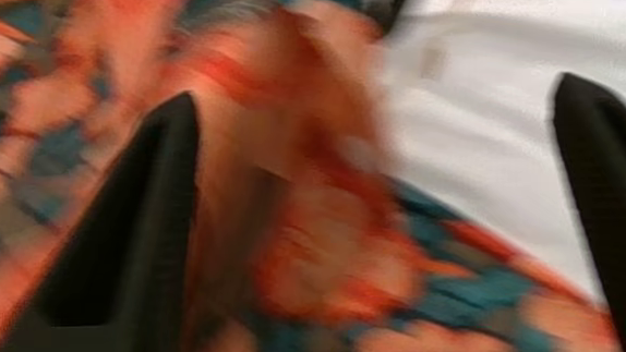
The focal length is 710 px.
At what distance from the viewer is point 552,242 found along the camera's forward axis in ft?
1.467

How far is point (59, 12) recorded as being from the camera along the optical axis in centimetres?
41.5

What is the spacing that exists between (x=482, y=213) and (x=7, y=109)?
0.956ft

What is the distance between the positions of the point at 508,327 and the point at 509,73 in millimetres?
174

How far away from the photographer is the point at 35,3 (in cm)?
41.5

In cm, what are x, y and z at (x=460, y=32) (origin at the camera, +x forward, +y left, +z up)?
(49.4, -10.3, 10.2)

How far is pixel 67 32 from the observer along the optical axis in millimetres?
410

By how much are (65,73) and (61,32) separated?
29mm

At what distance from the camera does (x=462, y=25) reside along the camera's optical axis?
1.625ft

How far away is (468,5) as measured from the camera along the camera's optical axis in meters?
0.501

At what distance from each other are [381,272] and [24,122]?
0.218 meters

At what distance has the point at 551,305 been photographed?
16.59 inches

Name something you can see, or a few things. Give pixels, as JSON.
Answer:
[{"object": "shirt", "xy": [269, 172]}]

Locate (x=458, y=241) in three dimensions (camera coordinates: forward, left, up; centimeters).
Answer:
(42.9, -8.7, -3.9)

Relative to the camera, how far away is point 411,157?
46.0cm
